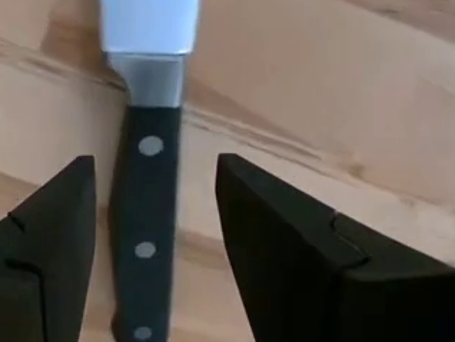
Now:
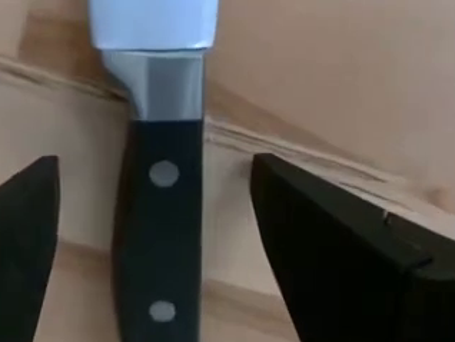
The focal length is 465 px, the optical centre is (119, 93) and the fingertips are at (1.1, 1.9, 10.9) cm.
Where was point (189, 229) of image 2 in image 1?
[167, 187]
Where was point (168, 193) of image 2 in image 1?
[153, 161]
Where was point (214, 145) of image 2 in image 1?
[188, 125]
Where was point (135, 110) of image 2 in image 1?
[130, 98]
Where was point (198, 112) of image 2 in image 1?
[178, 101]
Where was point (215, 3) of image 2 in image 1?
[194, 22]
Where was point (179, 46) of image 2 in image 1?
[166, 51]
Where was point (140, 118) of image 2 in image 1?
[135, 104]
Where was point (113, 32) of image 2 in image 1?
[117, 39]
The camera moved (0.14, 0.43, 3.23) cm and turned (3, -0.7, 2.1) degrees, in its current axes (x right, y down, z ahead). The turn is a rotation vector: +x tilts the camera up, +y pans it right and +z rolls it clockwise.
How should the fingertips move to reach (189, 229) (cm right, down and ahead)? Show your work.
Match in image 1: (167, 187)
Lens distortion: small
Without the rotation = (167, 187) rotated by (-3, 0.7, -2.1) degrees = (177, 211)
Shift in y = 211 - 229 = -18 px
Pixels from centre = 211 - 93 = 118 px
Depth = (focal length * move down - pixels from centre * move ahead) / shift = (465 * 0.43 - 118 * 3.23) / (-18) = (199.95 - 381.14) / (-18) = -181.19 / (-18) = 10.1 cm
Right of the camera = (x - centre x) * depth / focal length = (189 - 119) * 10.1 / 465 = 1.5 cm
Down from the camera = (y - centre y) * depth / focal length = (229 - 93) * 10.1 / 465 = 3.0 cm
Offset = (right, down, depth) - fingertips = (1.5, 3.0, 10.1) - (1.1, 1.9, 10.9) = (0.4, 1.1, -0.8) cm
Between the fingers? yes
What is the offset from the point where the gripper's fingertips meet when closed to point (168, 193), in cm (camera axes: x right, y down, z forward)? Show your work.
Match in image 1: (153, 161)
Lens distortion: small
Without the rotation = (153, 161) rotated by (-3, 0.7, -2.1) degrees = (162, 185)
Shift in y = 185 - 193 = -8 px, too small to triangulate
Estimated depth: about 9.8 cm
Right of the camera = (x - centre x) * depth / focal length = (168 - 119) * 9.8 / 465 = 1.0 cm
Down from the camera = (y - centre y) * depth / focal length = (193 - 93) * 9.8 / 465 = 2.1 cm
Offset = (right, down, depth) - fingertips = (1.0, 2.1, 9.8) - (1.1, 1.9, 10.9) = (-0.1, 0.2, -1.1) cm
Between the fingers? yes
